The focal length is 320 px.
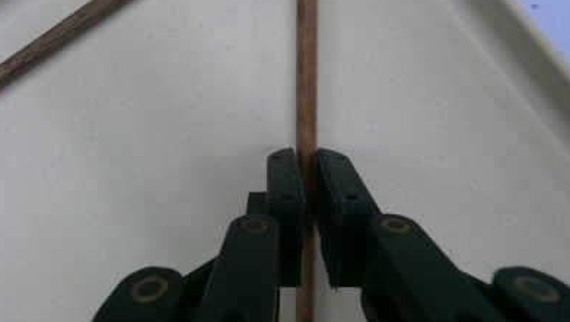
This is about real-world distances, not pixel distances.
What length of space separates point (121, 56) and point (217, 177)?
0.194 feet

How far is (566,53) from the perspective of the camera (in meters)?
0.117

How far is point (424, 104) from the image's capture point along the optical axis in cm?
11.5

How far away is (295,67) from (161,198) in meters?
0.069

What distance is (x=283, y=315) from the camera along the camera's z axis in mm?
96

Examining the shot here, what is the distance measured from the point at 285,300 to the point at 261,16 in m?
0.099

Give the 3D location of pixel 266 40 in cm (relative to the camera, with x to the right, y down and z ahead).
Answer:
(-0.7, -4.5, 11.7)

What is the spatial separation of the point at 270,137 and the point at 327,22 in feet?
0.157

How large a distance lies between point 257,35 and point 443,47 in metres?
0.068

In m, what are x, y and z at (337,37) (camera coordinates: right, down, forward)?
(0.019, -0.046, 0.116)

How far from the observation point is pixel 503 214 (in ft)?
0.368

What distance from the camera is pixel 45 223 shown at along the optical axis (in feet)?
0.376

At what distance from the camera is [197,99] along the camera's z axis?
116 millimetres

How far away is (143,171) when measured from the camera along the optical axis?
11.5 centimetres

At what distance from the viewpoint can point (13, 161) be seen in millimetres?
116

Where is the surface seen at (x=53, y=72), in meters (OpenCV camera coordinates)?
(-0.089, -0.034, 0.117)

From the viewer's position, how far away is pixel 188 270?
0.372 feet

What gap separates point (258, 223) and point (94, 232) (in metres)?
0.079
